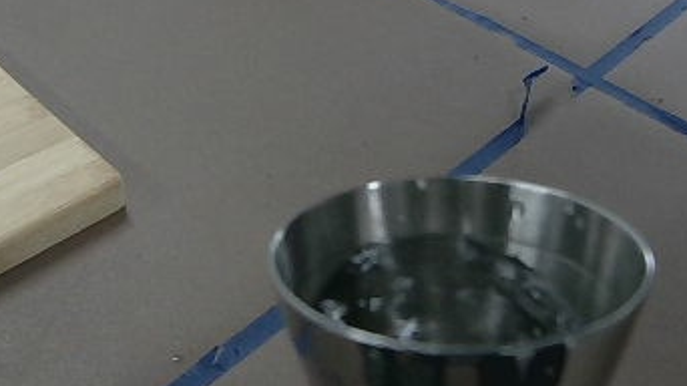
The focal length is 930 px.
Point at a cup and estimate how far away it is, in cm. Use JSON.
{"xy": [463, 310], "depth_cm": 13.3}
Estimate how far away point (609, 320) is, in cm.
10.4
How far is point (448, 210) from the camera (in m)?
0.14
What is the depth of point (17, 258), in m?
0.36
